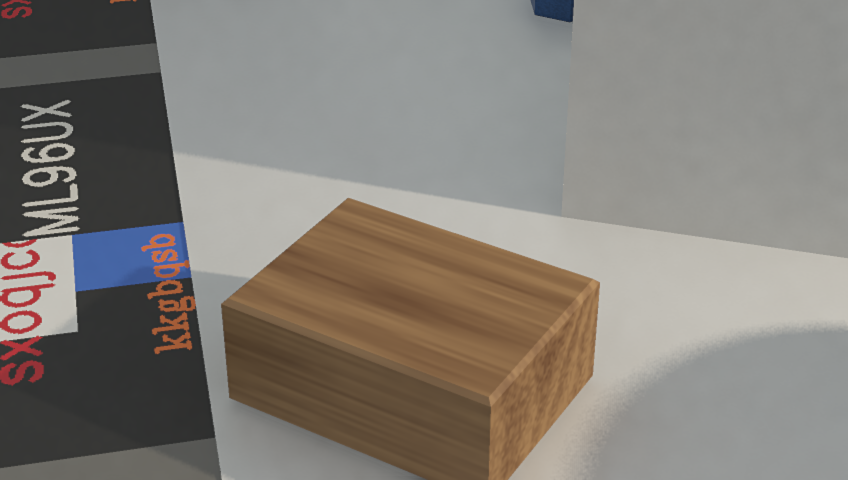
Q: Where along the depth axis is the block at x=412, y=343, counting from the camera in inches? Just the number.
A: 11.5
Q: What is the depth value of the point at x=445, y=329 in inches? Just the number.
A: 11.6
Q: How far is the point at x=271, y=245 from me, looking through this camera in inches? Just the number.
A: 14.3
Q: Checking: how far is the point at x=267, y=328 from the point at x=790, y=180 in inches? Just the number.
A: 5.0
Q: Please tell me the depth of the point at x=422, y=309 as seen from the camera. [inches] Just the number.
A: 11.8
